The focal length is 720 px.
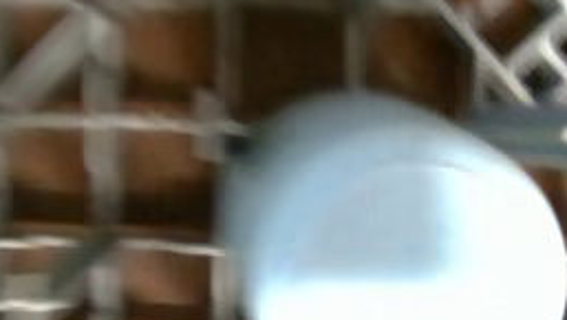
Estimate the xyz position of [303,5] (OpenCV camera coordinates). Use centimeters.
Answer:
(0.5, -4.6, 22.1)

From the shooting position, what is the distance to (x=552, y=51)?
8.64 inches

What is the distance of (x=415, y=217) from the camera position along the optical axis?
0.399ft

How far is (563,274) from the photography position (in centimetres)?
12.9

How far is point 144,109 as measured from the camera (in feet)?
0.735

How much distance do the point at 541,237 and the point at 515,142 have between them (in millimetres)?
42

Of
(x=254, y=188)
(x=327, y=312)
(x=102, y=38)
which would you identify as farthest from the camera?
(x=102, y=38)

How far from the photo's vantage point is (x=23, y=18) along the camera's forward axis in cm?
21.9

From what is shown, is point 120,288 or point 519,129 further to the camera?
point 120,288

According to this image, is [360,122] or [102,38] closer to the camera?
[360,122]

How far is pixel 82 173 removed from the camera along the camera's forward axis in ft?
0.735

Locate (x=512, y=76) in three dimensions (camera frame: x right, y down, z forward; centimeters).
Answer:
(6.7, -2.4, 22.0)

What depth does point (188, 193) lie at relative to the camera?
227mm

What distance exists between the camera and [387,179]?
122 mm

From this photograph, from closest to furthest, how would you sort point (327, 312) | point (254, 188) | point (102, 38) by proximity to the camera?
point (327, 312)
point (254, 188)
point (102, 38)

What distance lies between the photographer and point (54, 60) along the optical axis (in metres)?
0.215

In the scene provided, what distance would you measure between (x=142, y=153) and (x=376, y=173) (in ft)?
0.392

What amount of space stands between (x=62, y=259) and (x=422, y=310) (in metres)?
0.136

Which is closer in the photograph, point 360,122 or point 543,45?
point 360,122

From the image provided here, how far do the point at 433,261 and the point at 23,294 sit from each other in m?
0.150

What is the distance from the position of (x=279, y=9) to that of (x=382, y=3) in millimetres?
31

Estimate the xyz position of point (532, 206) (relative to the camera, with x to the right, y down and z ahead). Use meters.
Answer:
(0.042, 0.008, 0.127)

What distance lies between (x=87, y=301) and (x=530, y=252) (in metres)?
0.146
